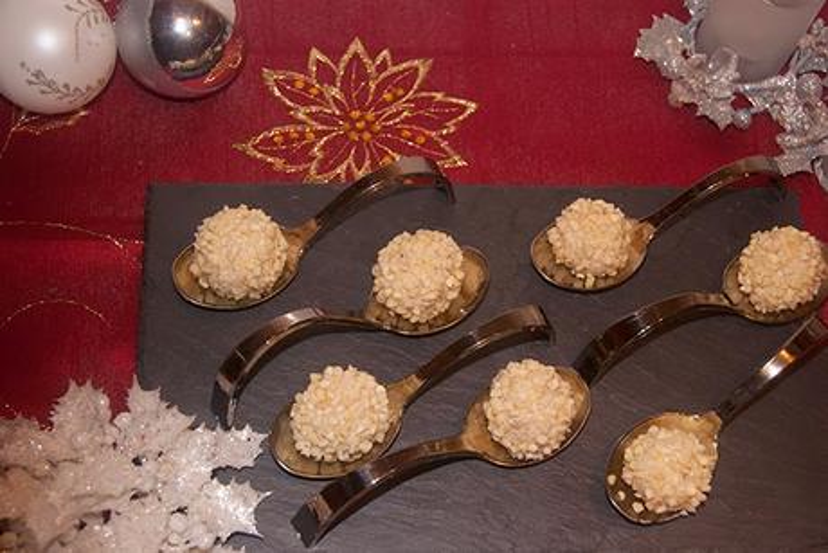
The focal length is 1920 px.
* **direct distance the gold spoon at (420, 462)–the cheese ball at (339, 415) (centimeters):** 3.3
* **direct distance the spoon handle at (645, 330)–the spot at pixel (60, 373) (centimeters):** 22.0
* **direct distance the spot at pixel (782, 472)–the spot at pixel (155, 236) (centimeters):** 25.1
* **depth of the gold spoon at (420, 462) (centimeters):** 68.3
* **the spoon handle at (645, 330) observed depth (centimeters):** 71.0
